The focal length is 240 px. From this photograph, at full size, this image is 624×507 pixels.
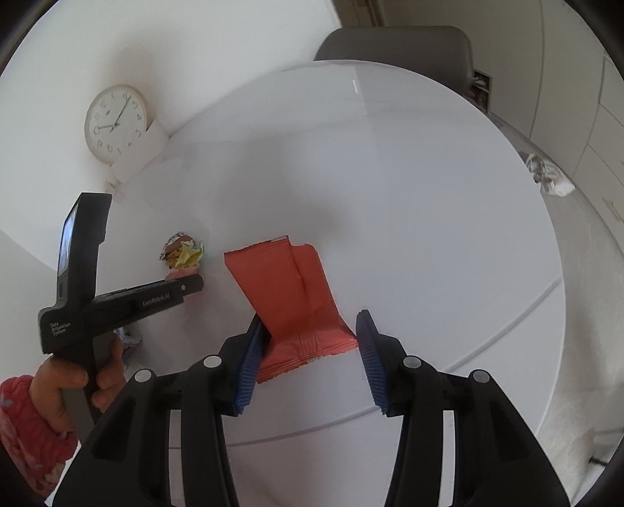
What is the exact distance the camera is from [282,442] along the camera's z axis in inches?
6.20

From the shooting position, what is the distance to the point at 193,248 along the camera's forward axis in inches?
10.93

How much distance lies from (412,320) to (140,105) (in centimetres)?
80.3

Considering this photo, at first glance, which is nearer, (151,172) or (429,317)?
(429,317)

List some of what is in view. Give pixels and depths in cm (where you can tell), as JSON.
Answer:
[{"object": "white wall clock", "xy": [113, 124]}, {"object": "flat red foil wrapper", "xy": [288, 288], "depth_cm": 10.4}]

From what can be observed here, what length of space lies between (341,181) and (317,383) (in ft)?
0.69

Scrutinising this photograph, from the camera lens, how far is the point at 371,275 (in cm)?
20.5

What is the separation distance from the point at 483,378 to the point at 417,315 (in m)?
0.12

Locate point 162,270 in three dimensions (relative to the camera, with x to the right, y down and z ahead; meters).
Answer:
(-0.216, 0.019, 0.301)

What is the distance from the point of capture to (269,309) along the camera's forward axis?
102mm

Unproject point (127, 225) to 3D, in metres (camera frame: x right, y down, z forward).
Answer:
(-0.413, -0.071, 0.422)

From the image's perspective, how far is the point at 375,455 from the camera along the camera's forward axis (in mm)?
133

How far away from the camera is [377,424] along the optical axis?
146mm

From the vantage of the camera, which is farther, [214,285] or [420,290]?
[214,285]

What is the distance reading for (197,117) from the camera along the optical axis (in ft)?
1.96

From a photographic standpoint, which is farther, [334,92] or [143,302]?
[334,92]

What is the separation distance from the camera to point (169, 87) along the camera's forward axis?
0.49 meters

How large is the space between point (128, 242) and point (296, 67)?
0.65 metres
